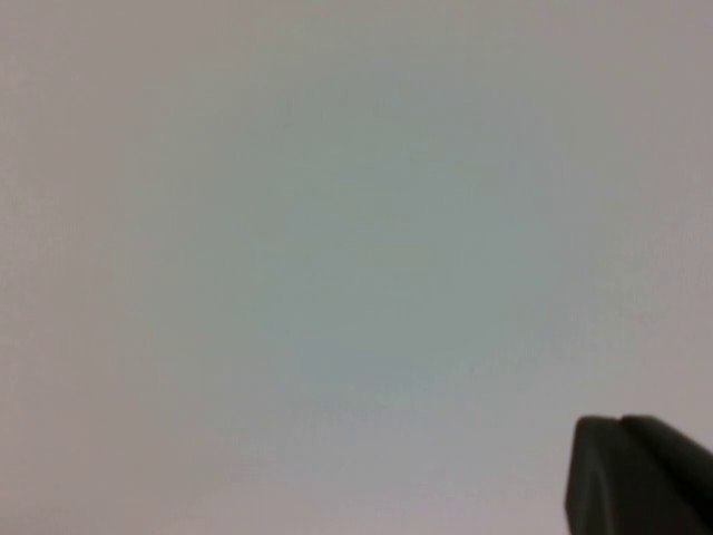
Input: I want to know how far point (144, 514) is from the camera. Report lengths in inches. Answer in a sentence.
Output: Looking through the camera, point (144, 514) is about 23.3in away.
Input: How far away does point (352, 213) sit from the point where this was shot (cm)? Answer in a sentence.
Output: From the lens, point (352, 213) is about 55.7cm away.
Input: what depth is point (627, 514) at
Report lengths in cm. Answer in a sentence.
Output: From the viewpoint of this photo, point (627, 514) is 8.5cm away.
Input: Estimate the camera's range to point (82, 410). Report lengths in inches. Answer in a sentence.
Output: The camera is separated from point (82, 410) by 22.8in.
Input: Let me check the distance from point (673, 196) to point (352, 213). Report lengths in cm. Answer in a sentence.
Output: Measured in 3D, the distance from point (673, 196) to point (352, 213) is 25.9cm.
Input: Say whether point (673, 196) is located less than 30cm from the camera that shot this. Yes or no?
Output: No.
